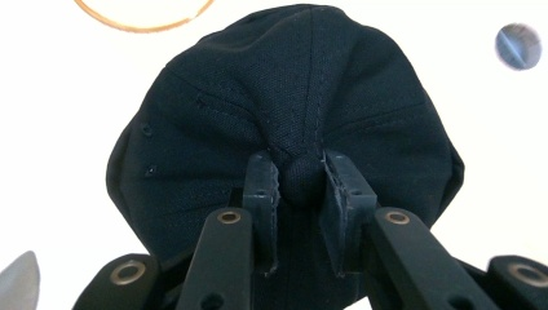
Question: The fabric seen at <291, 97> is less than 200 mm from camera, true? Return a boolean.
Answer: True

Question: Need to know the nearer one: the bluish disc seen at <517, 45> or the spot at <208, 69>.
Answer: The spot at <208, 69>

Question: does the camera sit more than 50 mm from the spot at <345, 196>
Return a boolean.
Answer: True

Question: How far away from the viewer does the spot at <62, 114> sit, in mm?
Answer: 250 mm

